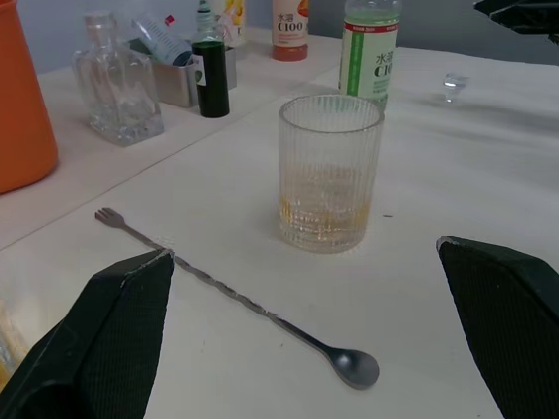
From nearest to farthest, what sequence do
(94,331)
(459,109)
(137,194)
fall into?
(94,331), (137,194), (459,109)

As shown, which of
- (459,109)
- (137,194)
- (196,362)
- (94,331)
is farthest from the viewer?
(459,109)

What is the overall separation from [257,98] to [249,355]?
39.2 centimetres

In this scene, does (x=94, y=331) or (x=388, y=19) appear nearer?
(x=94, y=331)

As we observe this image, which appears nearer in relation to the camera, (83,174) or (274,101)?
(83,174)

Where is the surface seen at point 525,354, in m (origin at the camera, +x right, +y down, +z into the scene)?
(0.043, 0.026, 0.069)

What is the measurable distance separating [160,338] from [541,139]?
463 mm

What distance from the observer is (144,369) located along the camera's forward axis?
0.076m

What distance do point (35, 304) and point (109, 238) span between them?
72 mm

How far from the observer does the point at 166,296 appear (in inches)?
3.72

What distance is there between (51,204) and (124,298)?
320mm

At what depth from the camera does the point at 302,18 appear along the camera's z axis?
0.645m

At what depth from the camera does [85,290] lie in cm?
7.1

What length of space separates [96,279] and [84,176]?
1.123ft

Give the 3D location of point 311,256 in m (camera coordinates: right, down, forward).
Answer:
(0.023, 0.033, 0.280)

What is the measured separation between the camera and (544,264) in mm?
74

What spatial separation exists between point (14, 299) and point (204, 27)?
33.7 centimetres

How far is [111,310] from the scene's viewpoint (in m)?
0.066

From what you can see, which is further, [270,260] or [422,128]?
[422,128]

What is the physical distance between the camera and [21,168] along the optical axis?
1.127 feet

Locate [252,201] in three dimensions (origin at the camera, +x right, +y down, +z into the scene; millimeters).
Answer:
(-24, -7, 337)

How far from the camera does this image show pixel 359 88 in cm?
46.1

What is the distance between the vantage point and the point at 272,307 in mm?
242
